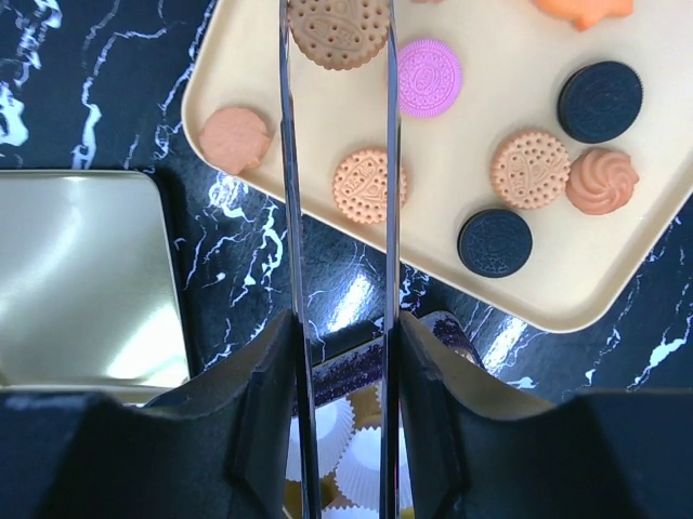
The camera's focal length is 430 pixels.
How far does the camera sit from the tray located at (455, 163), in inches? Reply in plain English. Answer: The tray located at (455, 163) lies at roughly 10.7 in from the camera.
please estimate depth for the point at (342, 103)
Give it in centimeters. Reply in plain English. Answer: The distance between the lens and the point at (342, 103) is 26.5 cm.
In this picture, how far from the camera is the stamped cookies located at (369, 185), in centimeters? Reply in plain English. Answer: Along the camera's viewing axis, the stamped cookies located at (369, 185) is 26.8 cm out.
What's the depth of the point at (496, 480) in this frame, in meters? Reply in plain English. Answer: From the viewpoint of this photo, the point at (496, 480) is 0.054 m away.
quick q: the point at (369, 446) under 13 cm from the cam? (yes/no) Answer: No.
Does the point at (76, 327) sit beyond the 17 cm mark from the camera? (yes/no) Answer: Yes.
